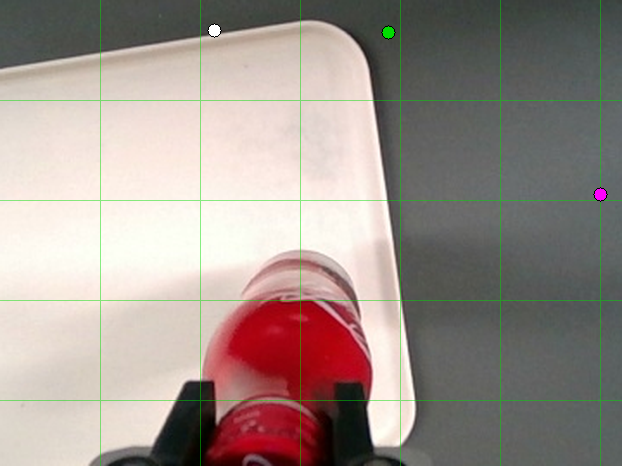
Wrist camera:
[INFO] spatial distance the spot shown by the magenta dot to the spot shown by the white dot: 9.7 inches
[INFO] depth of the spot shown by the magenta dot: 15.6 inches
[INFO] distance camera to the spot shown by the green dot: 15.0 inches
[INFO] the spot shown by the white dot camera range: 15.0 inches
